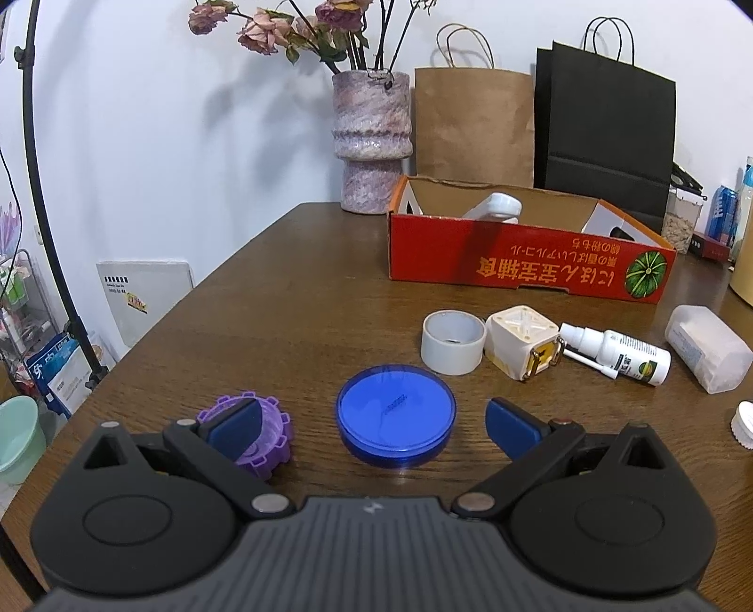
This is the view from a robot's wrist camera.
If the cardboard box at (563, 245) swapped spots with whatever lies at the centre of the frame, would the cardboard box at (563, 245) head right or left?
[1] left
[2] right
1
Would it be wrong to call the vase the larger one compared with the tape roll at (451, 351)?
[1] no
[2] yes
1
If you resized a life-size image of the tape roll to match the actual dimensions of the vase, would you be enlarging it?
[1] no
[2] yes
2
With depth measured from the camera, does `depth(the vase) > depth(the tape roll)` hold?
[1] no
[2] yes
2
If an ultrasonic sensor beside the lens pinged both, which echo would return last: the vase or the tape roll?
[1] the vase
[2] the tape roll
1
